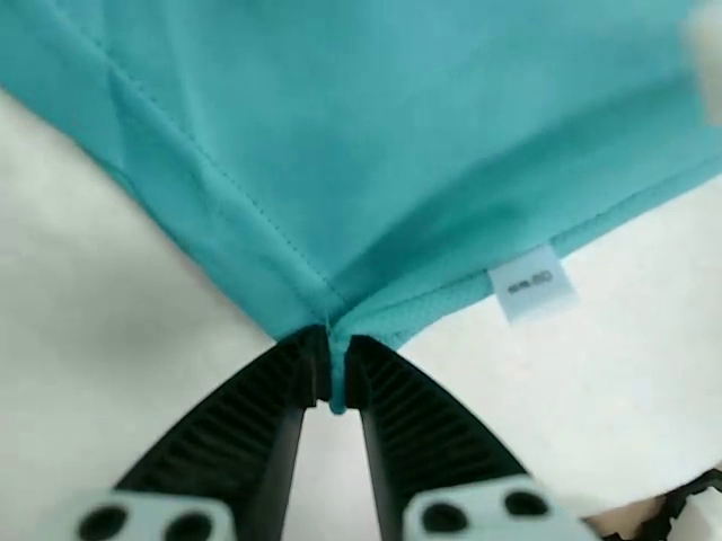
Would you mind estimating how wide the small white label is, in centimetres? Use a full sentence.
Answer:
The small white label is roughly 1.9 centimeters across.
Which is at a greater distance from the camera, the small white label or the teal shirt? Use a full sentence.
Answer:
From the camera's viewpoint, the farther of the small white label and the teal shirt is the small white label.
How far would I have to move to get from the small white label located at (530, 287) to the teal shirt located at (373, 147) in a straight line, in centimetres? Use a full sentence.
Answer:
distance from the small white label to the teal shirt is roughly 5.7 centimeters
